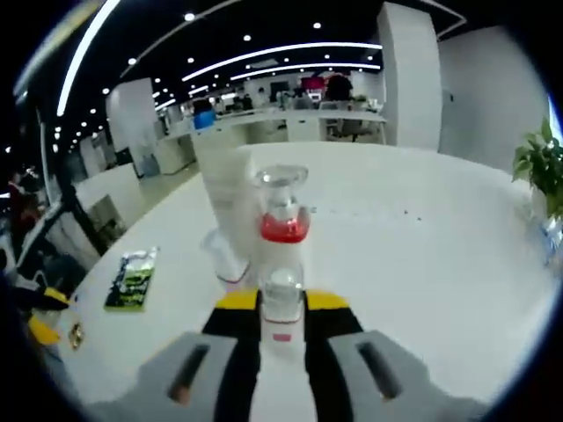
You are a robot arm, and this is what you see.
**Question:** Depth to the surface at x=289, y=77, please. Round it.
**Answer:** about 446 centimetres

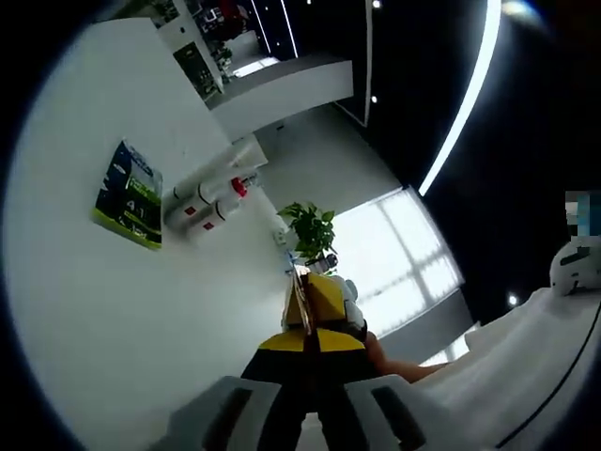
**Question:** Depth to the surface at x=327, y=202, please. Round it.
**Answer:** about 280 centimetres

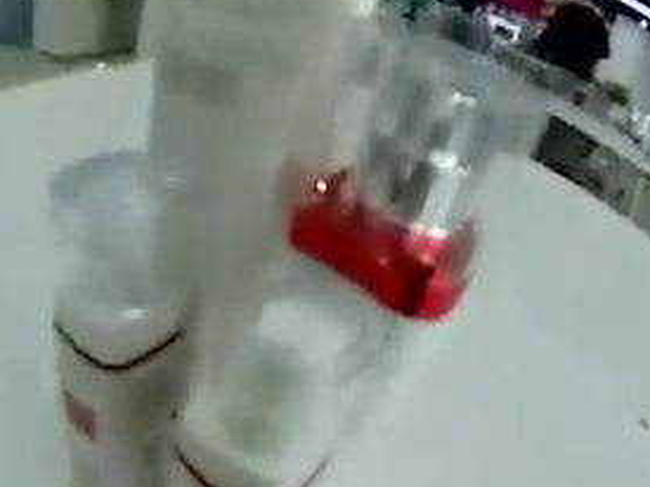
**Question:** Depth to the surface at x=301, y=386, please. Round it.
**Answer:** about 8 centimetres

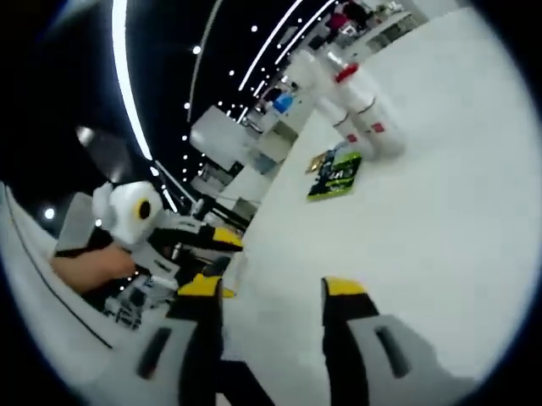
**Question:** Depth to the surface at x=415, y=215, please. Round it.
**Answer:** about 13 centimetres

